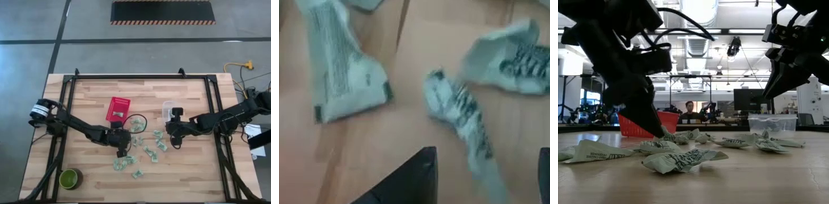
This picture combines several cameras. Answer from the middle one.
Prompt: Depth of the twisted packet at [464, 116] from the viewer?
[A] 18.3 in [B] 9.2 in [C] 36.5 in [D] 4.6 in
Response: D

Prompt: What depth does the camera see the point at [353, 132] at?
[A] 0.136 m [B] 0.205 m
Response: A

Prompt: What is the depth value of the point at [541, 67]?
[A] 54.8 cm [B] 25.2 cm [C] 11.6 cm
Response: C

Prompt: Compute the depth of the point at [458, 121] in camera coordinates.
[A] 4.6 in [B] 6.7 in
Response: A

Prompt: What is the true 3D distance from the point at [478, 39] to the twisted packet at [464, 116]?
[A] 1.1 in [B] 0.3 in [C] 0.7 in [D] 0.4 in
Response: A

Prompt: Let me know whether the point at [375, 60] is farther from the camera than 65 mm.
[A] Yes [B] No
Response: A

